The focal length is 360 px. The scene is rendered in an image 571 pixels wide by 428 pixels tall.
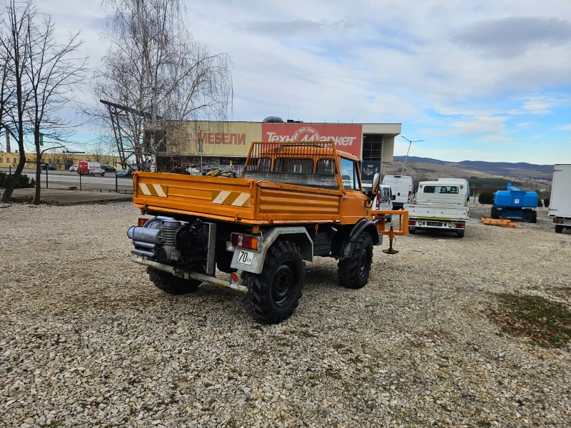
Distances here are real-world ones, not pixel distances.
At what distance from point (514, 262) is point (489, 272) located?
5.51 feet

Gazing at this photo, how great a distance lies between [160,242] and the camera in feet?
13.2

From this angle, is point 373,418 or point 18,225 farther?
point 18,225

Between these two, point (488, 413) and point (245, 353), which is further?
point (245, 353)

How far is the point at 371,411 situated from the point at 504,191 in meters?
20.0

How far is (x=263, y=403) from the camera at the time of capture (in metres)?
2.82

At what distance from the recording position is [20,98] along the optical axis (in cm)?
1383

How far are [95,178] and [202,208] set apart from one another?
42236mm

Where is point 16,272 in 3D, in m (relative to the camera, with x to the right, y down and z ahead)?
(-4.42, 0.95, 5.87)

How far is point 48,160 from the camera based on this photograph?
61688 mm

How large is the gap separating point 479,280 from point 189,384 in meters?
6.11

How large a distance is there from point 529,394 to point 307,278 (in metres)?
3.85

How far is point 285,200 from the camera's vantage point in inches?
162

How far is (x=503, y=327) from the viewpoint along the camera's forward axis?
464 cm

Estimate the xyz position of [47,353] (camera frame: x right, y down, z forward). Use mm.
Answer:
(-2211, 1296, 3322)

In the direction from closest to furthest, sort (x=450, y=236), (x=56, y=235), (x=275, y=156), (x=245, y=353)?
(x=245, y=353)
(x=275, y=156)
(x=56, y=235)
(x=450, y=236)

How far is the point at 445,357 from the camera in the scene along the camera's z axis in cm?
375

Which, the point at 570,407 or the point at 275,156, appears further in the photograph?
the point at 275,156

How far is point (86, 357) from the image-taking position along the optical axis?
3.30 meters

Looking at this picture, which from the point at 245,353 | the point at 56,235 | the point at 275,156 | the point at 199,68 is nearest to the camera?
the point at 245,353

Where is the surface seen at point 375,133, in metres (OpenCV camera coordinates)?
(9.23, -8.21, 36.56)

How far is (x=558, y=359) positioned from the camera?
3.82 metres

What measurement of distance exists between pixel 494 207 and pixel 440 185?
6826 mm
